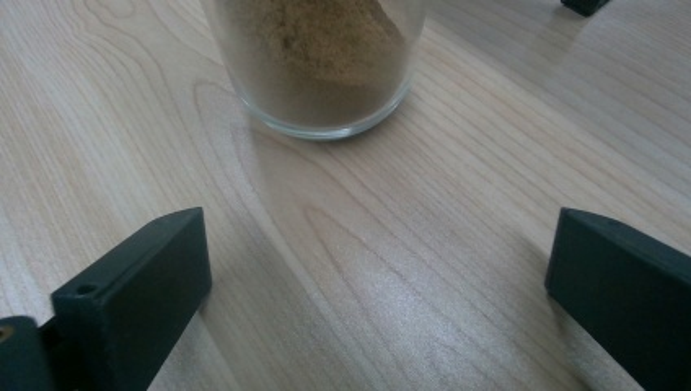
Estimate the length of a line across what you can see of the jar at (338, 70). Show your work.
True size ≈ 5.9 cm
Opposite edges: (228, 70), (409, 70)
Apparent size = 409 − 228 = 181 px
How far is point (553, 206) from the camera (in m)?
0.114
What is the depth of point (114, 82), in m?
0.144
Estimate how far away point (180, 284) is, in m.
0.075
